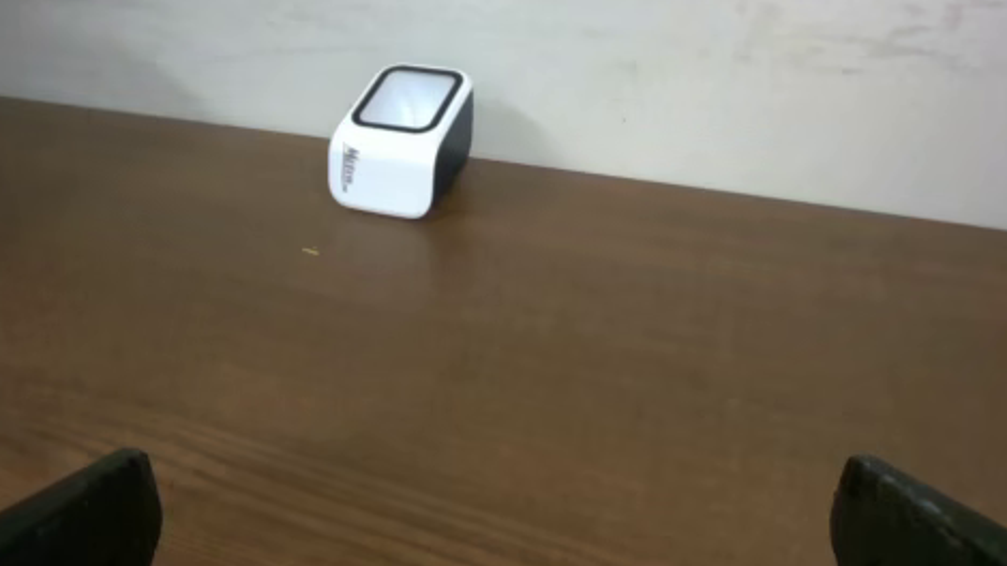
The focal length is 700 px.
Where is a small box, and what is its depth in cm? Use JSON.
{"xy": [401, 138], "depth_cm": 53.4}
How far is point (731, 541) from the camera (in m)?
0.292
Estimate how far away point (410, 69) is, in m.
0.598
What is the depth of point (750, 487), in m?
0.319
